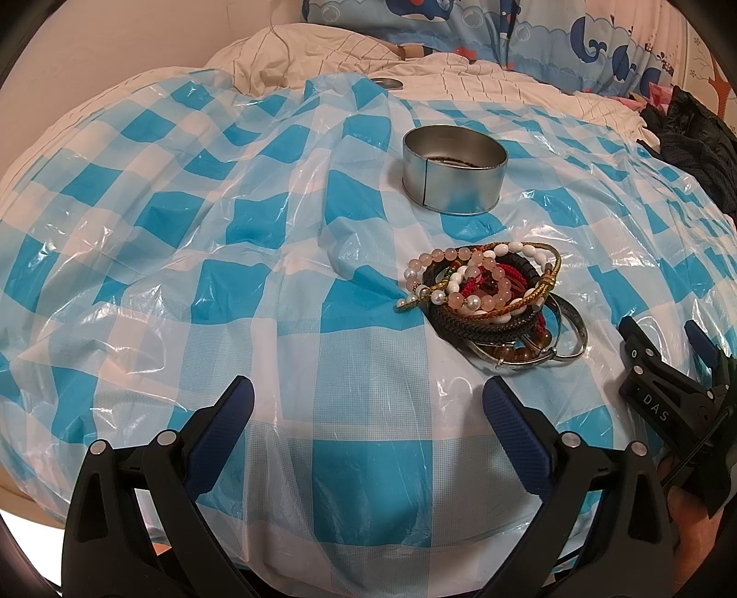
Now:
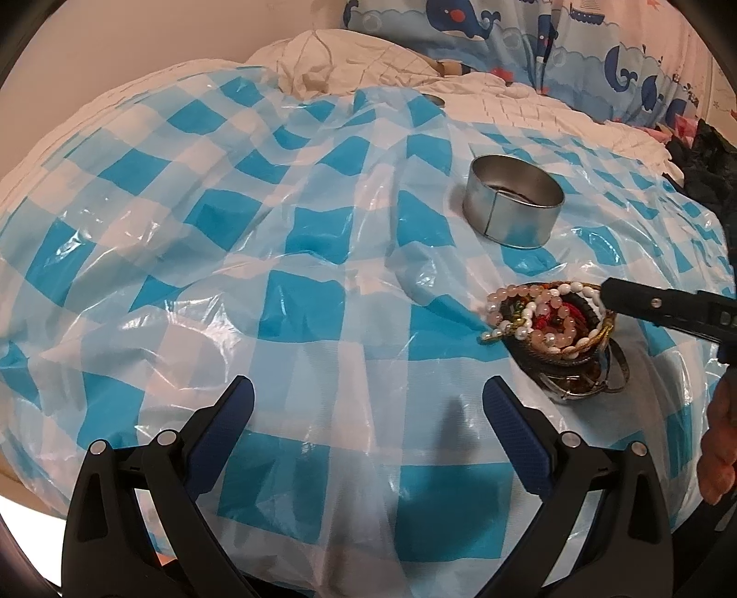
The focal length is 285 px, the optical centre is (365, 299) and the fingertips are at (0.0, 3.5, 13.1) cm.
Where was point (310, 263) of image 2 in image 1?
[243, 250]
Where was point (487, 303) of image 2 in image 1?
[408, 270]
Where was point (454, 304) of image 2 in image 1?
[373, 274]
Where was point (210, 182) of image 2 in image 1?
[159, 185]
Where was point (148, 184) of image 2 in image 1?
[102, 195]
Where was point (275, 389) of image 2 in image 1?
[202, 369]
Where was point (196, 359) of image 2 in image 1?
[140, 345]
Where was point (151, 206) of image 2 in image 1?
[105, 214]
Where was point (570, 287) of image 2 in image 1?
[507, 247]
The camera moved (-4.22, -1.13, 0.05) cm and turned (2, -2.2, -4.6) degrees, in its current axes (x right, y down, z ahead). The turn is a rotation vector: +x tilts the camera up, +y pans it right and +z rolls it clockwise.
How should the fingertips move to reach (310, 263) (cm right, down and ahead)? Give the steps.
Same point in image 1: (243, 250)
Lens distortion: too large to triangulate
Depth by eye ≈ 21.4 cm
Right of the camera ≈ -4.3 cm
Down from the camera ≈ -2.8 cm
Offset = (right, down, depth) - fingertips = (-4.3, -2.8, 21.4) - (0.0, 3.5, 13.1) = (-4.3, -6.3, 8.3) cm
Would the fingertips close on that exact spot? no
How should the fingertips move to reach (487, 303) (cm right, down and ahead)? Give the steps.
Same point in image 1: (408, 270)
Lens distortion: too large to triangulate
Depth by eye ≈ 16.0 cm
Right of the camera ≈ 7.3 cm
Down from the camera ≈ 0.3 cm
Offset = (right, down, depth) - fingertips = (7.3, 0.3, 16.0) - (0.0, 3.5, 13.1) = (7.3, -3.2, 2.9) cm
Would the fingertips close on that exact spot? no
